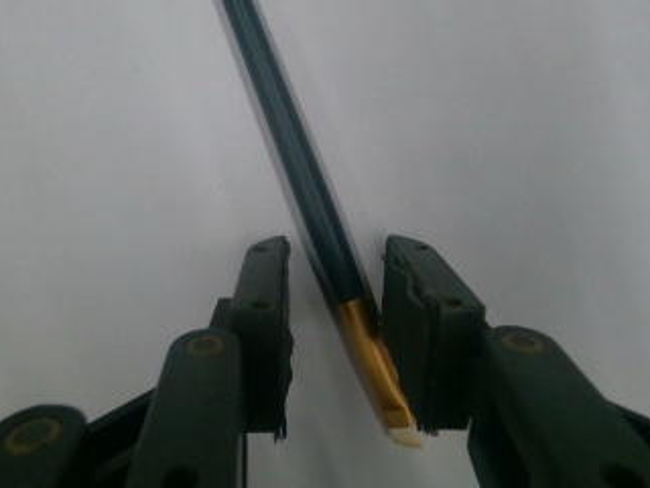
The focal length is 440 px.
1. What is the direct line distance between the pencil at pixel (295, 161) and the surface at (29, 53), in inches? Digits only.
2.7
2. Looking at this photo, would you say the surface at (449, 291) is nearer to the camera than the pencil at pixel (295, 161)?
yes
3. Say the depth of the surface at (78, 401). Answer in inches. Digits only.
4.5
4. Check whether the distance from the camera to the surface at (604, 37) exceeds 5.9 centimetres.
yes
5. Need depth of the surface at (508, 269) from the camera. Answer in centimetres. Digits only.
11.6
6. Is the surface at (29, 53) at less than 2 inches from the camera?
no
